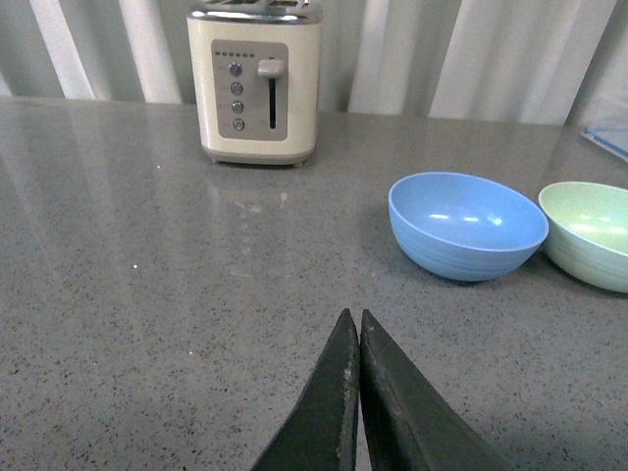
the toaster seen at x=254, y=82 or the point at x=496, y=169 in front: The toaster seen at x=254, y=82
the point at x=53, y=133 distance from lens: 24.1 inches
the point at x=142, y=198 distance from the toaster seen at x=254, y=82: 7.3 inches
